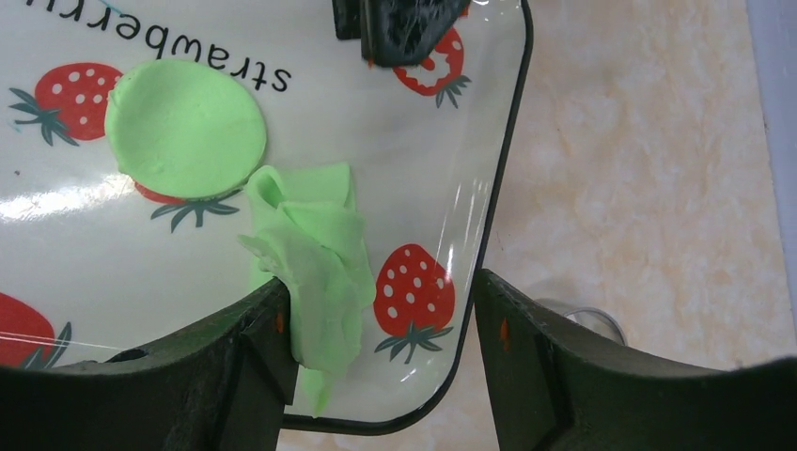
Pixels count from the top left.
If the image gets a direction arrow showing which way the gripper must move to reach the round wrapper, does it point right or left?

Left

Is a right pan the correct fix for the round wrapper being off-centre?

No

